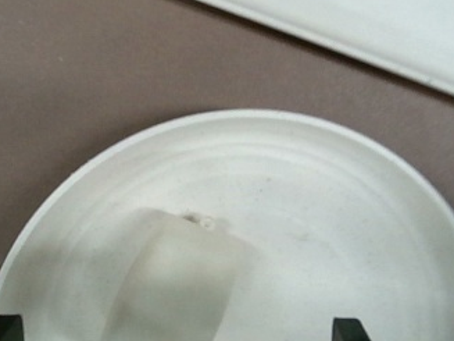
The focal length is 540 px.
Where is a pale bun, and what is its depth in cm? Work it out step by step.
Position in the image: (174, 302)
Opposite edges: (122, 282), (218, 326)
Size in pixels = √((218 - 122)² + (326 - 282)²) = 106 px
Actual size ≈ 4.2 cm
Distance from the camera = focal length × actual size / size in pixels = 540 × 4.2 / 106 = 21.4 cm
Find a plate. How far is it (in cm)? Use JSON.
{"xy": [360, 224], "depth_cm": 21.9}
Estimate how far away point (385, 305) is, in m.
0.224
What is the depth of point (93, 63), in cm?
21.2
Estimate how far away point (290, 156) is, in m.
0.213
